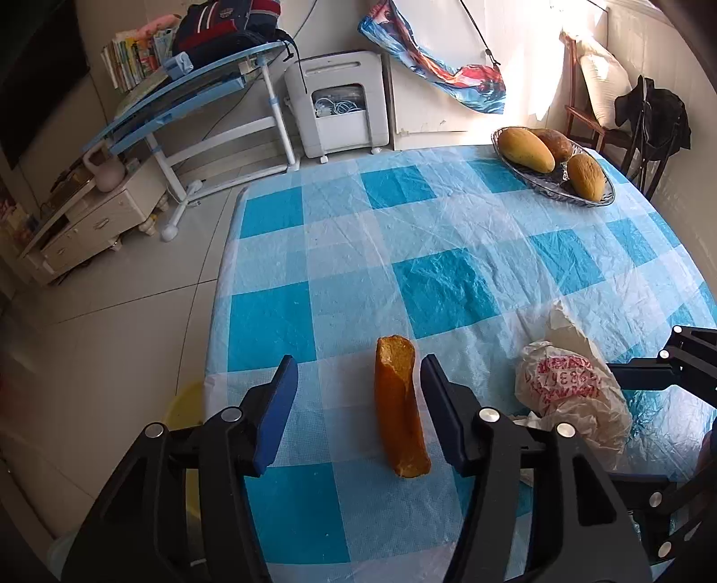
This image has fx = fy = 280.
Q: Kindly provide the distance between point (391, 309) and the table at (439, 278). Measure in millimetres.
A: 38 millimetres
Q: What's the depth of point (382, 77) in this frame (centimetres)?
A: 83.6 centimetres
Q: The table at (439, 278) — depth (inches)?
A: 6.7 inches
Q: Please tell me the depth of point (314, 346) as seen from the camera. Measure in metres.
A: 0.154 metres
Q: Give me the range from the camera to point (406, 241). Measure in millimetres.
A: 191 millimetres
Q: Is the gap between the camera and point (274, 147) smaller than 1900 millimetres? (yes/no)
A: yes
